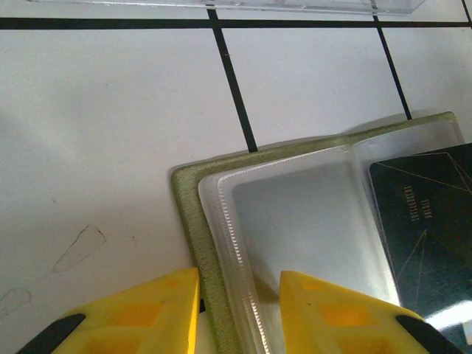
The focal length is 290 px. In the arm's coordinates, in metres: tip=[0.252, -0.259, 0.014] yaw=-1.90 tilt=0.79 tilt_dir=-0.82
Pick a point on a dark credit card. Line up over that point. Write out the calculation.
Dark credit card: at (424, 214)
Spot straight below the gripper: (239, 284)
Gap right in the picture ≈ 0.082 m
Gap up in the picture ≈ 0.025 m
Picture right, in the arm's axes = (cos(yaw), sin(yaw)) = (cos(-1.90), sin(-1.90)) = (-0.323, -0.946)
Picture up, in the arm's axes = (-sin(yaw), cos(yaw)) = (0.946, -0.323)
Move = gap right × picture right + gap up × picture up = 0.082 × (-0.323, -0.946) + 0.025 × (0.946, -0.323) = (-0.003, -0.086) m
Target = tip + move = (0.252, -0.259) + (-0.003, -0.086) = (0.249, -0.345) m
Distance to move = √((-0.003)² + (-0.086)²) = 0.086 m
Already lined up (within 0.02 m)? 0.086 ≥ 0.02, so no
